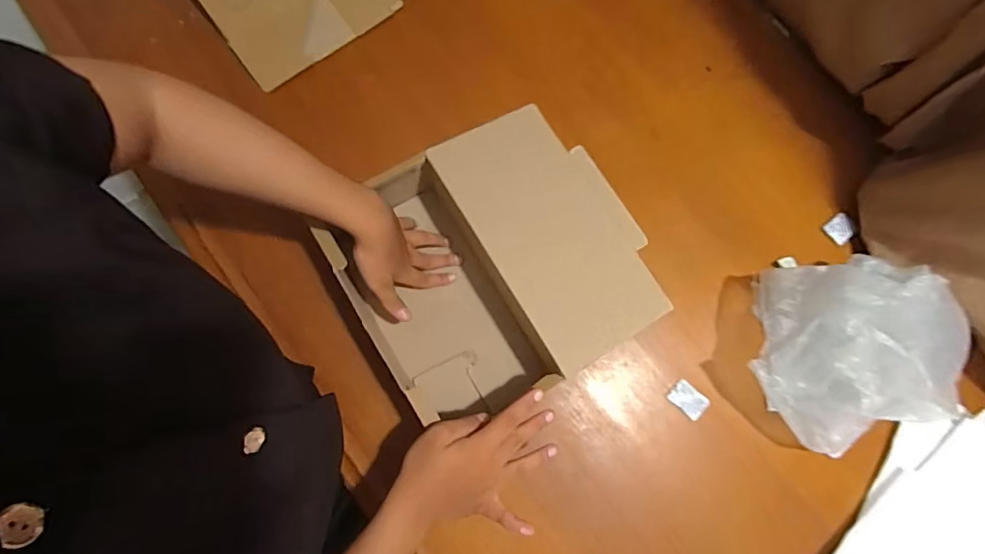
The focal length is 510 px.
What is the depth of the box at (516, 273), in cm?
54.5
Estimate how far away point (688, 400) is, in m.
0.572
